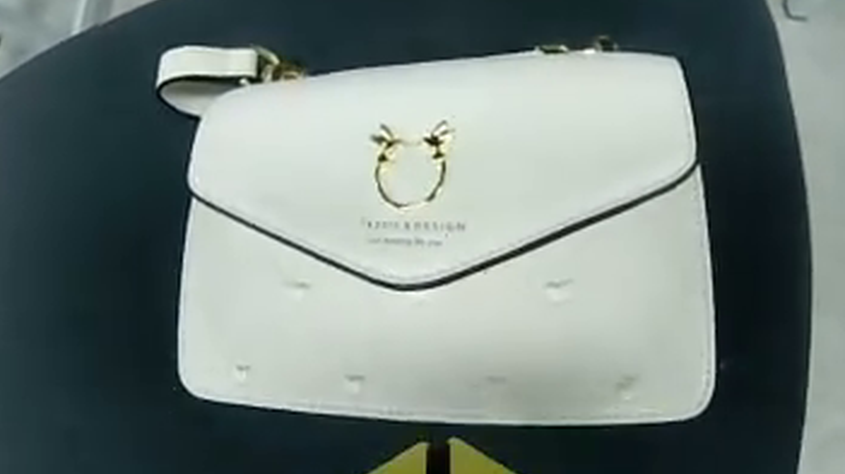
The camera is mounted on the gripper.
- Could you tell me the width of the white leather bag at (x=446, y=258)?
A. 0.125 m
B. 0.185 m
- A
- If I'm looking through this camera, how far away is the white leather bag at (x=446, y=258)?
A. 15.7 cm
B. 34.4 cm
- A
